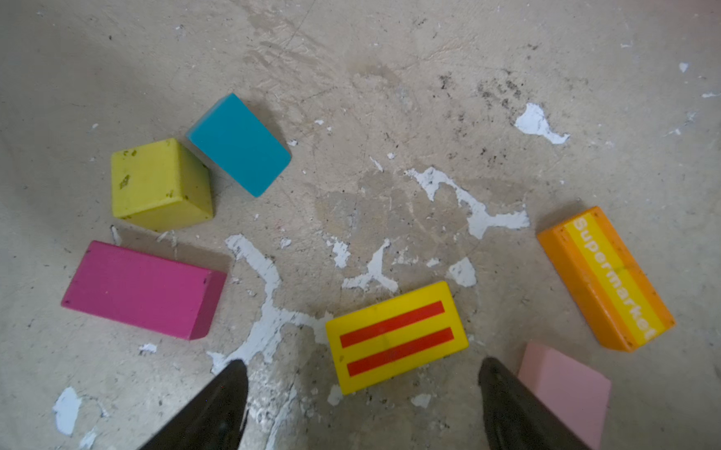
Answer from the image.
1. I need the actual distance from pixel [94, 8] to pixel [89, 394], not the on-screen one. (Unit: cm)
21.8
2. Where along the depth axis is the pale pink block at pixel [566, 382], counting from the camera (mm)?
117
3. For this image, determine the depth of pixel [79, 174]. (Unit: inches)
6.0
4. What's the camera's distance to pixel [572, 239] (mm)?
132
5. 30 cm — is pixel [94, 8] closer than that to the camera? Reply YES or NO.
YES
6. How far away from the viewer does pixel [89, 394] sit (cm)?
12.9
